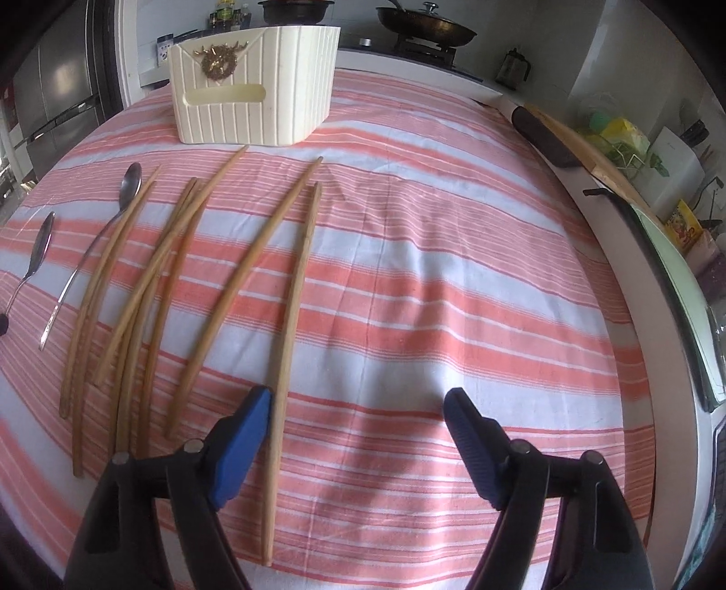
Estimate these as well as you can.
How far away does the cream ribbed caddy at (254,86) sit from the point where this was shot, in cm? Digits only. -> 16.8
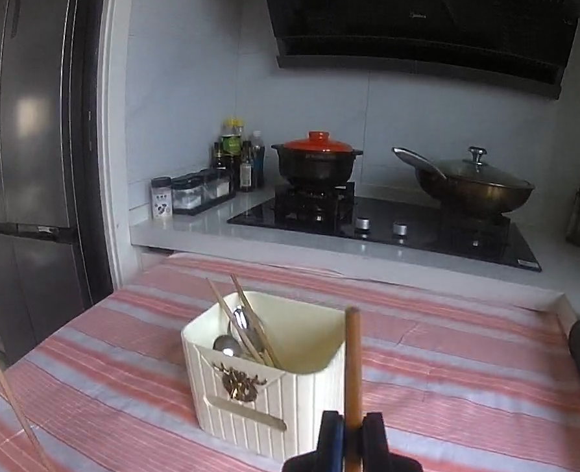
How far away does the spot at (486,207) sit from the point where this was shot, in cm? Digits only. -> 84.9
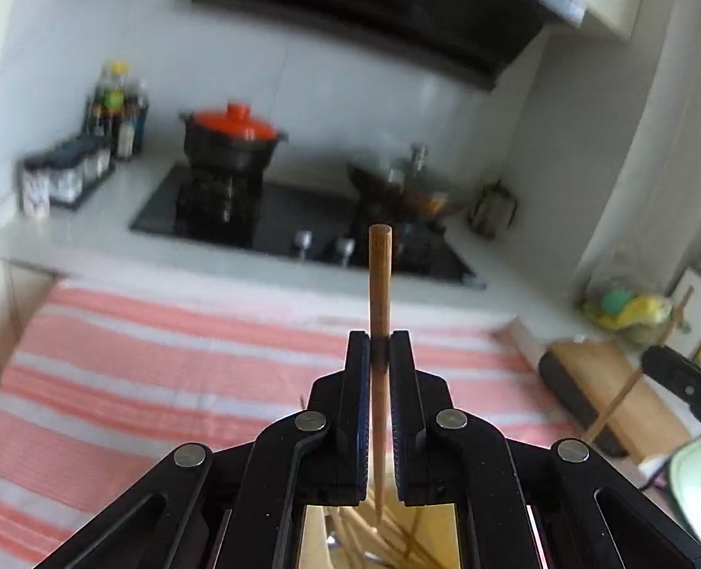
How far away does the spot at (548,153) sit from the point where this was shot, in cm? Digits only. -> 99.8
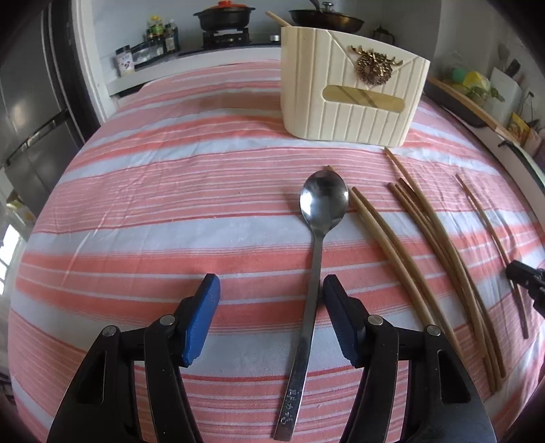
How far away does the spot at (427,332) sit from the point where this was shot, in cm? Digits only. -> 6.0
